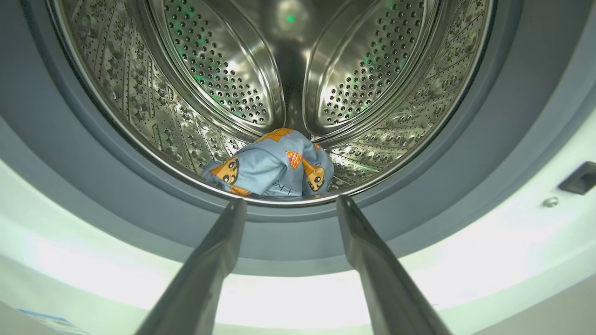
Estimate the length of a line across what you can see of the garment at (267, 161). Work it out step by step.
Actual span ≈ 7.2 cm
Edge pixels: (266, 195), (269, 133)
Span in pixels = √((269 − 266)² + (195 − 133)²) = 62 px
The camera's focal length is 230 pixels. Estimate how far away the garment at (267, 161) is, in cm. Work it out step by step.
Distance from the camera = focal length × actual span ÷ span in pixels = 230 × 7.2 ÷ 62 = 26.7 cm
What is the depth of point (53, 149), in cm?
13.8
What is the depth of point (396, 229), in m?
0.173
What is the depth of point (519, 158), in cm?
11.1
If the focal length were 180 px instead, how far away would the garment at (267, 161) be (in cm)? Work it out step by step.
Distance from the camera = focal length × actual span ÷ span in pixels = 180 × 7.2 ÷ 62 = 20.9 cm
